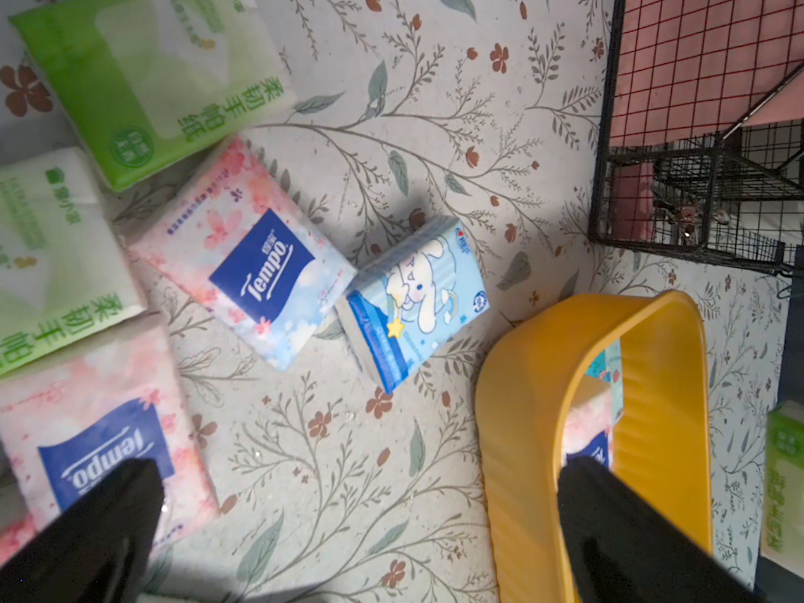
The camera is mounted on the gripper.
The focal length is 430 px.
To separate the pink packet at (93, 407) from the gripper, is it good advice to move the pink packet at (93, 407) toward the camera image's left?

Yes.

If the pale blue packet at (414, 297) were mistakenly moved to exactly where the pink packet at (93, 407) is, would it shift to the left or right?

Left.

